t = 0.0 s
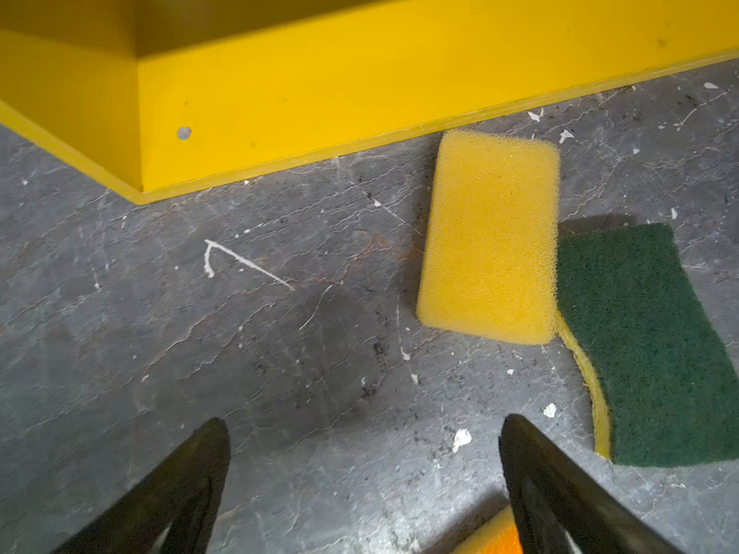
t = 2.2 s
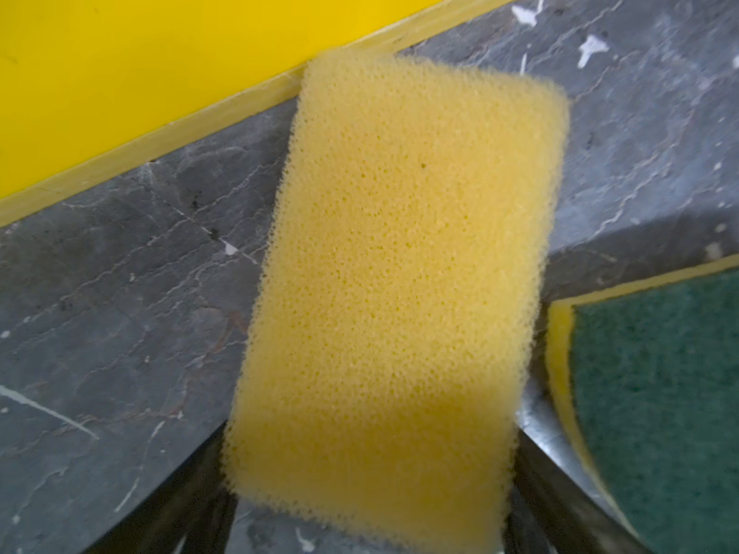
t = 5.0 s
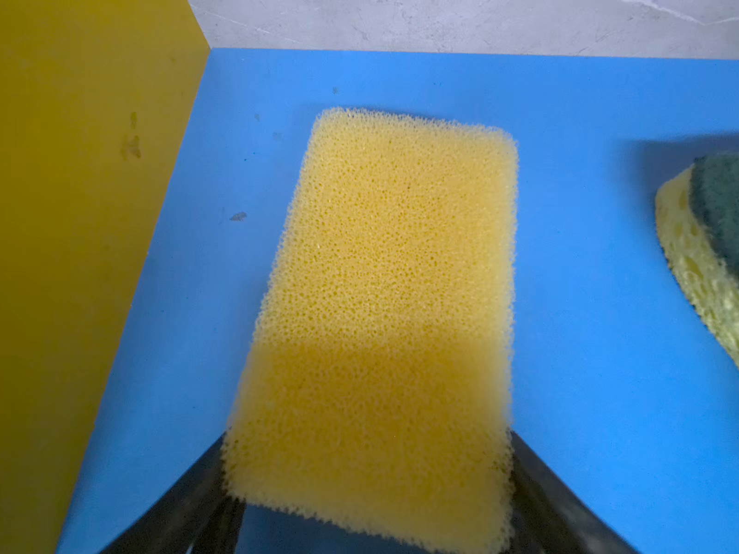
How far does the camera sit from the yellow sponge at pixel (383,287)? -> 9.3 centimetres
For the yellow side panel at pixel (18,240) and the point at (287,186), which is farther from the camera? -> the point at (287,186)
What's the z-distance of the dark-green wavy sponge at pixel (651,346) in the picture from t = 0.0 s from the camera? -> 15.9 centimetres
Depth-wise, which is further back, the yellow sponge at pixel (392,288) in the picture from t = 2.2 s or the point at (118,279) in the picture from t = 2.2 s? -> the point at (118,279) in the picture from t = 2.2 s
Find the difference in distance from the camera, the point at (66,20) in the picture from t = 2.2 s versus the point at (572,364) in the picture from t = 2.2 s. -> 2.3 centimetres
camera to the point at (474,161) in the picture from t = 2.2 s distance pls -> 7.8 centimetres
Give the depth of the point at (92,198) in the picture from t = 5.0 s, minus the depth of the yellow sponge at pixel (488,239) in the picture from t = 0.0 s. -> -7.7 centimetres
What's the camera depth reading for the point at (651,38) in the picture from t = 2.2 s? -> 10.1 centimetres
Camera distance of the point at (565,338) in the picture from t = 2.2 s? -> 8.5 centimetres
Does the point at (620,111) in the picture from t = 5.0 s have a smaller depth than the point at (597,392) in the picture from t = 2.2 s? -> no
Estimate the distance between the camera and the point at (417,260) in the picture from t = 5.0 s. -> 9.8 centimetres
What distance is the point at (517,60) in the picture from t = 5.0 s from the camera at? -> 14.8 centimetres
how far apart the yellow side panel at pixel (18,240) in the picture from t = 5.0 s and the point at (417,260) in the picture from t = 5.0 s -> 10.7 centimetres
